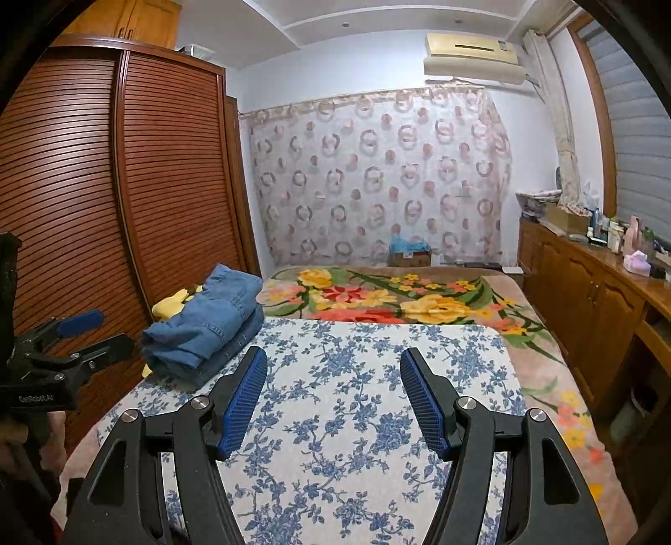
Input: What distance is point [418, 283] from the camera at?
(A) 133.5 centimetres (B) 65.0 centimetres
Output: A
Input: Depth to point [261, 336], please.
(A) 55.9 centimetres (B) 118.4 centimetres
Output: A
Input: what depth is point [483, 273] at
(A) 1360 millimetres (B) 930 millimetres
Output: A
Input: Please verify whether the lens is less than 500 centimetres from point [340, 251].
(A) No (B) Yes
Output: B
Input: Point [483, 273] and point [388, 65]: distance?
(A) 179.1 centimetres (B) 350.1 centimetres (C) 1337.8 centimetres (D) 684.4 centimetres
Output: A
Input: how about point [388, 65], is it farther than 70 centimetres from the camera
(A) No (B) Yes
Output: B
